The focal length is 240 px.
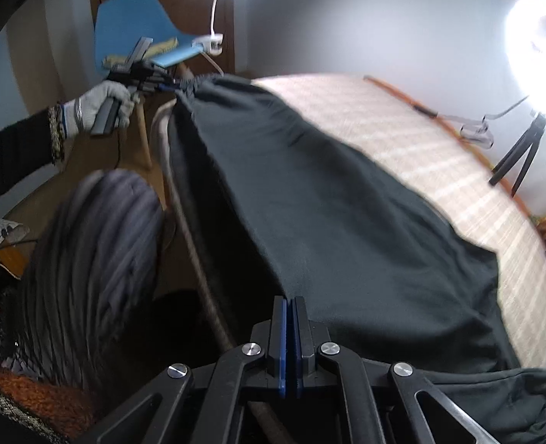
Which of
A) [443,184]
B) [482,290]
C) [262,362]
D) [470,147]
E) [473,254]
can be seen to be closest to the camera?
[262,362]

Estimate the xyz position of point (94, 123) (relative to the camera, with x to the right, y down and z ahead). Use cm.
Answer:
(-27.5, -15.8, 27.1)

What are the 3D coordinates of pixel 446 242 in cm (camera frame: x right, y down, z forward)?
(18.6, 1.8, 20.8)

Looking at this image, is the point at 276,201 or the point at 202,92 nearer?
the point at 276,201

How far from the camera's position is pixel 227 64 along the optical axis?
1379mm

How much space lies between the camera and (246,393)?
0.06m

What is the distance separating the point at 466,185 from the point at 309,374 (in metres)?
0.42

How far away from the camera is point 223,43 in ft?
4.09

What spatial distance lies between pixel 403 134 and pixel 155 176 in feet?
2.58

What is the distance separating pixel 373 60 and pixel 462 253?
0.65 m

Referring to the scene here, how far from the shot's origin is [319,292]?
160mm

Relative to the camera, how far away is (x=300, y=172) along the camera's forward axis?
26.2 cm

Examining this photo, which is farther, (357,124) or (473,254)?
(357,124)

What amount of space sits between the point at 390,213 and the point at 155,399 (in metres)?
0.23

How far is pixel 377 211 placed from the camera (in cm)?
22.1

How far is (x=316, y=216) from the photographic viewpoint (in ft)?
0.73

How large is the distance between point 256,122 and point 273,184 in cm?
13.7

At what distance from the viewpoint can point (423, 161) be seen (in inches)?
13.08

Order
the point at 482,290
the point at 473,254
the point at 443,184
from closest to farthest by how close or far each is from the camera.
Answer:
the point at 482,290 < the point at 473,254 < the point at 443,184

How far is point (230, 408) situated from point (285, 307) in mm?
61

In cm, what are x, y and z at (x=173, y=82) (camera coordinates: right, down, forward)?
(-19.0, -26.8, 37.3)

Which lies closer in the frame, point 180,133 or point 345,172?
point 345,172

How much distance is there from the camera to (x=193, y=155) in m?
0.27
